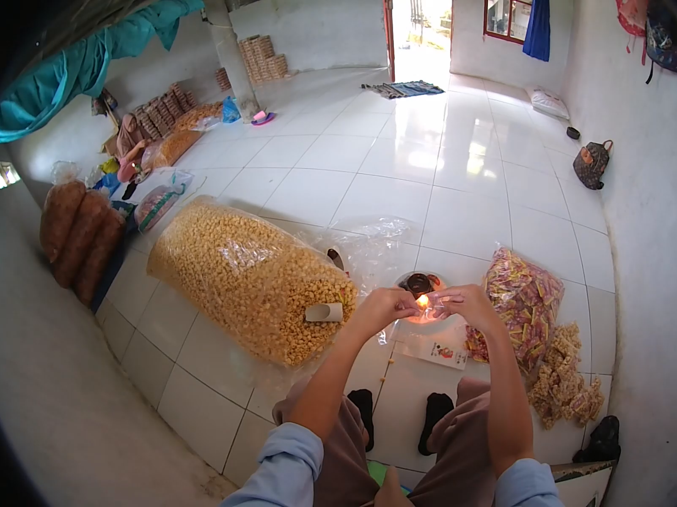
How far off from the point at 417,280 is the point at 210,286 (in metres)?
0.68

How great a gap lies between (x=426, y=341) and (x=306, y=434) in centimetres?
56.3

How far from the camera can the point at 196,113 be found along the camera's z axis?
2495 millimetres

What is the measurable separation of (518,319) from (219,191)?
163.6cm

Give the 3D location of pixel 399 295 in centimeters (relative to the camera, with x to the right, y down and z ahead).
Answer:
(9.9, 6.8, 41.2)

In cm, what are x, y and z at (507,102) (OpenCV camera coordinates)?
(157.9, -150.1, 179.4)

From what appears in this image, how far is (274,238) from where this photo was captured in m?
0.88

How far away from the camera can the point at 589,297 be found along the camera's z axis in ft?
2.34

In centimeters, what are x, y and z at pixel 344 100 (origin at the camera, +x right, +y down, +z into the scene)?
(2.4, -130.9, 194.7)

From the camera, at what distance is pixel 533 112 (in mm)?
1614

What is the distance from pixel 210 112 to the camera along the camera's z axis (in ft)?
8.24

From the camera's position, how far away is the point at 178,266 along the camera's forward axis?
0.80 meters

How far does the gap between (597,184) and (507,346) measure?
1.66 m

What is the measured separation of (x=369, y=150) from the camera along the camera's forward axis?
1.47 m

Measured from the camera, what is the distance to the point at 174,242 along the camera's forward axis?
832mm

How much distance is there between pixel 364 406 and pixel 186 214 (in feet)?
3.07

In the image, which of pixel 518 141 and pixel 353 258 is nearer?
pixel 353 258

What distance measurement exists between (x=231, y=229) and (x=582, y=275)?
1.45m

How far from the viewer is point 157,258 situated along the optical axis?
0.88 meters
